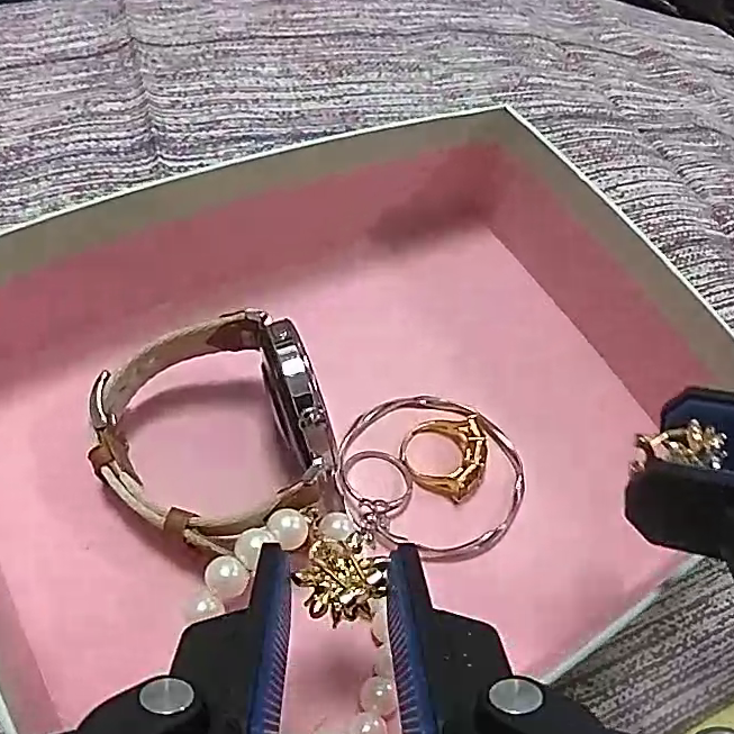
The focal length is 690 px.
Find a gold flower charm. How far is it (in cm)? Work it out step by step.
Pixel: (345, 580)
Opposite edges: (320, 617), (363, 544)
Apparent size = √((363 − 320)² + (617 − 544)²) = 85 px
Real size ≈ 1.6 cm
Depth = focal length × real size ÷ apparent size = 690 × 1.6 ÷ 85 = 13.0 cm
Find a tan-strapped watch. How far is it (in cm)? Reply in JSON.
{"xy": [301, 417], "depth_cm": 15.4}
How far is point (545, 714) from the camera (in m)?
0.07
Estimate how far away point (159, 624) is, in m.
0.16
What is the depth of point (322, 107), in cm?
27.8
